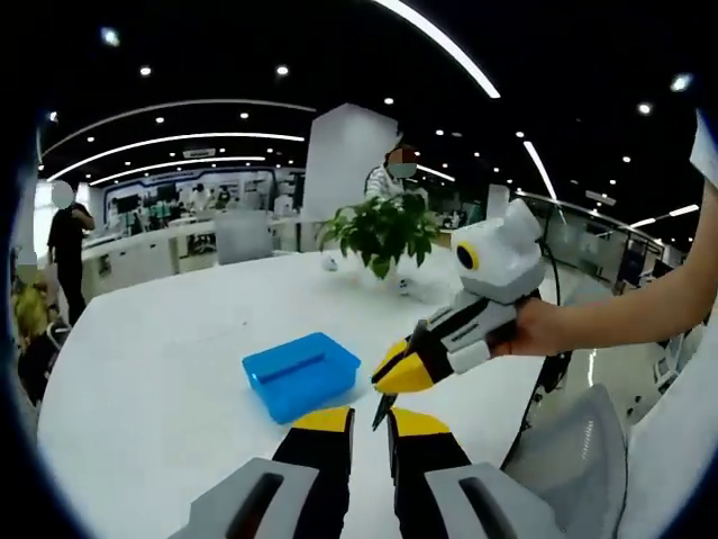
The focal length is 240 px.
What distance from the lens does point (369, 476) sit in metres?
0.21

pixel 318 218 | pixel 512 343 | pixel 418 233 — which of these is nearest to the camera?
pixel 512 343

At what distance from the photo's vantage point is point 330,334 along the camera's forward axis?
0.53 meters

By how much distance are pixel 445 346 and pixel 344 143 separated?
3205mm

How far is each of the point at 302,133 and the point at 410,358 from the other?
5.19m

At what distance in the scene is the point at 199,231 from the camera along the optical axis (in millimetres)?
2212

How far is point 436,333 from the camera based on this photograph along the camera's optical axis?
0.666ft

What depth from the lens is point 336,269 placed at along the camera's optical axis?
0.99 metres

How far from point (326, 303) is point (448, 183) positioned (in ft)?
18.50

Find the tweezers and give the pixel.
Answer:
[381,413]

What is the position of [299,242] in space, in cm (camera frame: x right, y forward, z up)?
(-99.1, 384.7, 45.7)

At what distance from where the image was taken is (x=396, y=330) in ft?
1.86

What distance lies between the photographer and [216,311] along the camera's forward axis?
22.73 inches

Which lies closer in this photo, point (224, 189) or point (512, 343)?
point (512, 343)

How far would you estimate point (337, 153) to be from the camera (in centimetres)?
298.3

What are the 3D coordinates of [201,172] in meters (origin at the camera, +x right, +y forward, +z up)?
(-3.590, 4.207, 2.285)

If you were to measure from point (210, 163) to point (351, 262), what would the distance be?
5252 mm

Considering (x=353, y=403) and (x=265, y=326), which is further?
(x=265, y=326)
